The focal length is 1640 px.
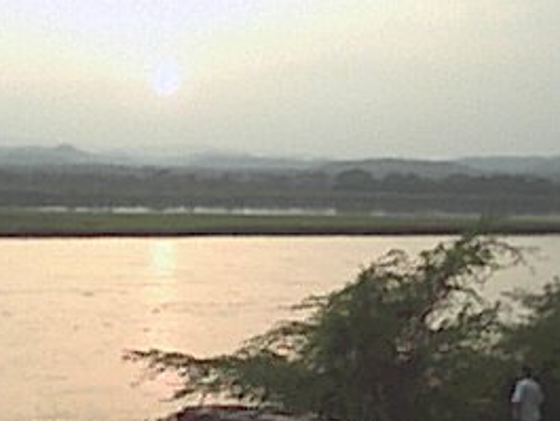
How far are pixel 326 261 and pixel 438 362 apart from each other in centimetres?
742

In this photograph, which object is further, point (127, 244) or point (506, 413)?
point (127, 244)

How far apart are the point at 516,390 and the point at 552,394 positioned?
8.70 feet

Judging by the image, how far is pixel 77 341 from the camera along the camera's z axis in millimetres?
18133

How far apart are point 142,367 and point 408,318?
2.35 m

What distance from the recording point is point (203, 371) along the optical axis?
1341cm

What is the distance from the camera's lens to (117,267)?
28.8 m

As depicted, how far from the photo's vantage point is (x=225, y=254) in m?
28.9

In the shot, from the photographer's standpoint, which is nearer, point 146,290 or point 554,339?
point 554,339

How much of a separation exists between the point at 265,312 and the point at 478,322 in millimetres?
2927

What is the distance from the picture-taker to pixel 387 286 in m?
13.5

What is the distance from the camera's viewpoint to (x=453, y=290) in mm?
14106

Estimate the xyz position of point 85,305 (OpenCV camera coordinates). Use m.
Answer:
(-2.61, 1.28, 22.00)

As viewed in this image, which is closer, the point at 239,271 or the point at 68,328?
the point at 68,328

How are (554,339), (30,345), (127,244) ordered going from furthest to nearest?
1. (127,244)
2. (30,345)
3. (554,339)

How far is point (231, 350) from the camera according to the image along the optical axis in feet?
45.7

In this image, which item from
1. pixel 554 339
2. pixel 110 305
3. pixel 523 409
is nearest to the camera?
pixel 523 409

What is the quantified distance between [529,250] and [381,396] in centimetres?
290

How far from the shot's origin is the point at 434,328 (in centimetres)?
1379

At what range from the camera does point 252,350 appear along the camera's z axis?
13375 mm

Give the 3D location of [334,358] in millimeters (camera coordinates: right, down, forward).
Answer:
(442, 1190, 13140)

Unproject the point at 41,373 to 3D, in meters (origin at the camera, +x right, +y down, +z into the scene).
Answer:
(-2.38, 1.62, 16.32)

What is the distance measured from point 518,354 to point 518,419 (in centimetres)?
227
